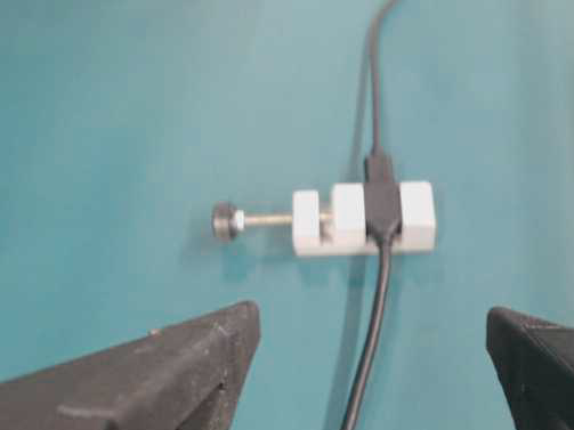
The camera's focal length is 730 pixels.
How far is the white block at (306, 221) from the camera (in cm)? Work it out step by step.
Real size ≈ 3.0 cm
Edges: (306, 191), (306, 253)
Size in the image = 253 - 191 = 62 px
Depth = focal length * real size / size in the image = 730 * 3.0 / 62 = 35.3 cm
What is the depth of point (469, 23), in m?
0.442
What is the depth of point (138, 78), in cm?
42.1
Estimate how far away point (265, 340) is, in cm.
32.3
